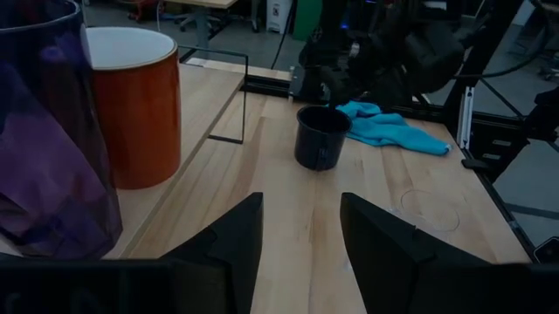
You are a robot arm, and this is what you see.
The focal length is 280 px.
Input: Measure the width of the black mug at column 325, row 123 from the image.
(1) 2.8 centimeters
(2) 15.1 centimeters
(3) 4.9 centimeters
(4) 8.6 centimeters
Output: 4
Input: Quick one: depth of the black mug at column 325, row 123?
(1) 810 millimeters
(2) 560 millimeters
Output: 2
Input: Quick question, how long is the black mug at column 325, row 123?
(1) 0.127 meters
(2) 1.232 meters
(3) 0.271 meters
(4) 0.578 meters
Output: 1
